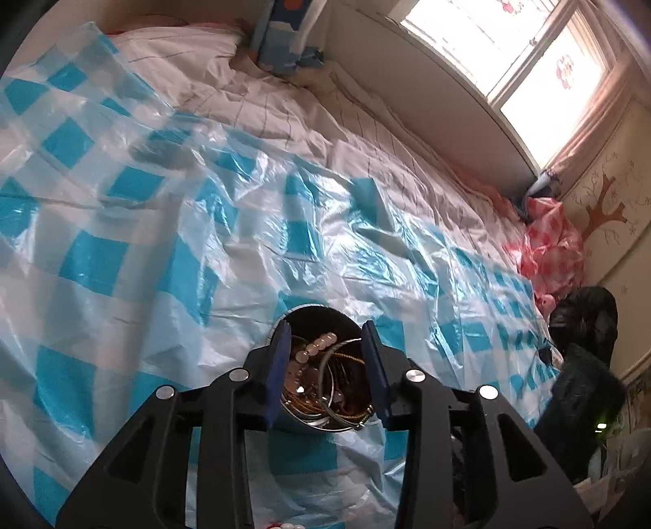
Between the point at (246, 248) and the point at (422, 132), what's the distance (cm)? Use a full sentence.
Measured point to point, the point at (246, 248) and the point at (422, 132) are 96.8 centimetres apart.
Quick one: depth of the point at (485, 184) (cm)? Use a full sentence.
The z-distance from the camera to the point at (485, 184) is 105.4 centimetres.
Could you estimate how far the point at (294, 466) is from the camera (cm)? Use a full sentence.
The range from the camera to the point at (294, 466) is 14.2 centimetres.
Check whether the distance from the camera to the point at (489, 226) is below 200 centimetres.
Yes
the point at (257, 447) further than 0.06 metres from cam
Yes
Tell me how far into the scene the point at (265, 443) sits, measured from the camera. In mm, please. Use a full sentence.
In this image, the depth of the point at (265, 443) is roughly 145 millimetres.
